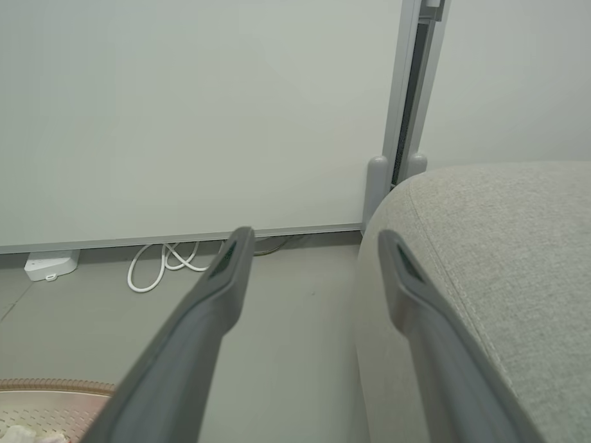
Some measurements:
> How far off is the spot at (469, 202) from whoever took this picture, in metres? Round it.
~0.27 m
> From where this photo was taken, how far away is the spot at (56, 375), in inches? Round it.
~21 in
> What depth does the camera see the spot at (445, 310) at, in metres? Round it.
~0.07 m
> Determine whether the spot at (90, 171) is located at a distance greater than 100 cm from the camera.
no
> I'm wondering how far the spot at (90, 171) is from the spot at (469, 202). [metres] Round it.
~0.61 m
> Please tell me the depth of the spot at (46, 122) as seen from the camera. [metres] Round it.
~0.53 m
